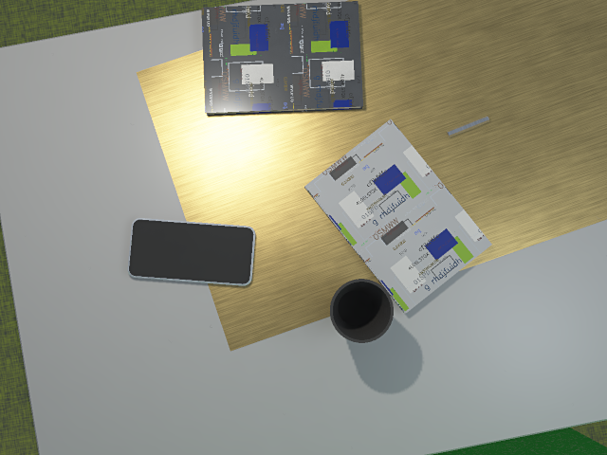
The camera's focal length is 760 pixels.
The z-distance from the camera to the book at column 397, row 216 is 88.9 centimeters.
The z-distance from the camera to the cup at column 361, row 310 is 89.0 centimeters.
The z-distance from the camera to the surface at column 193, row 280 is 88.8 centimeters.
